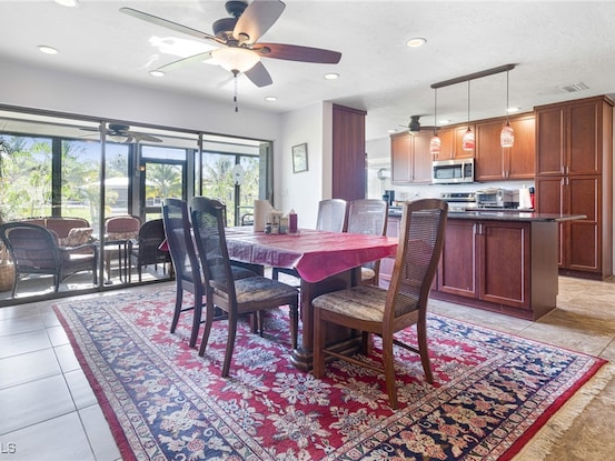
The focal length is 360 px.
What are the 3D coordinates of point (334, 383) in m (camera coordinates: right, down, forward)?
(0.15, 0.86, 2.04)

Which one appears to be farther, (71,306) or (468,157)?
(468,157)

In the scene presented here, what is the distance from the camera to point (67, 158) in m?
4.03

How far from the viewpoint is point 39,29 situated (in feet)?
9.25

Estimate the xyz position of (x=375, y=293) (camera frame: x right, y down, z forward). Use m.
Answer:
(0.40, 0.38, 2.18)

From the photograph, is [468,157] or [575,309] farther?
[468,157]

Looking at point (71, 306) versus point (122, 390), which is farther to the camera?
point (71, 306)

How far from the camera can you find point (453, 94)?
4.80 m

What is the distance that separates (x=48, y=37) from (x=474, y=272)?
14.3 feet

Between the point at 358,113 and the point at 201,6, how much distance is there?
3.36m

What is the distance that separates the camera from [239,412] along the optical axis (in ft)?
5.73

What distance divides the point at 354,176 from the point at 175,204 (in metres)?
3.50

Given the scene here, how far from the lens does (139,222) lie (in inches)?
183

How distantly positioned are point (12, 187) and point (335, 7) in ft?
12.1

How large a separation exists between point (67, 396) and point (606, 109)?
6.57 meters

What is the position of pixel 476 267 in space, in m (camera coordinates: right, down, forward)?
(1.64, 0.36, 3.56)

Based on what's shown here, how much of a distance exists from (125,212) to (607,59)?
5.50 metres

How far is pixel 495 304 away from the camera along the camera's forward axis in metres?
3.49

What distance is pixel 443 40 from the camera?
123 inches

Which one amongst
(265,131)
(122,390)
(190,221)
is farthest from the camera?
(265,131)

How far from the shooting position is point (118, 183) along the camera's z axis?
441 cm

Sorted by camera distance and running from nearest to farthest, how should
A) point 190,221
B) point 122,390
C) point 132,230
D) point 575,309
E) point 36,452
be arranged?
point 36,452 → point 122,390 → point 190,221 → point 575,309 → point 132,230

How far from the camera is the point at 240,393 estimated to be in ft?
6.30
